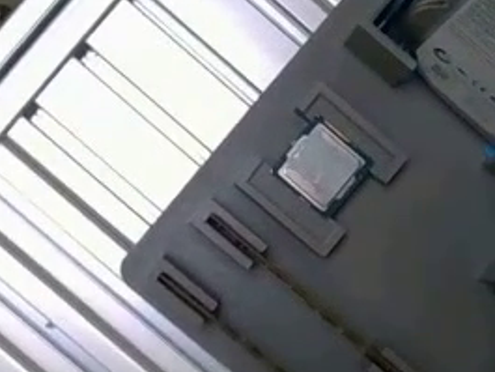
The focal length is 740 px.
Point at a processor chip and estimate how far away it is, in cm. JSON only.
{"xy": [320, 169], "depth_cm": 35.7}
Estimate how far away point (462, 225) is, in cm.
37.1
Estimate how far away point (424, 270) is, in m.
0.371
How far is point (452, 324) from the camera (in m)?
0.373
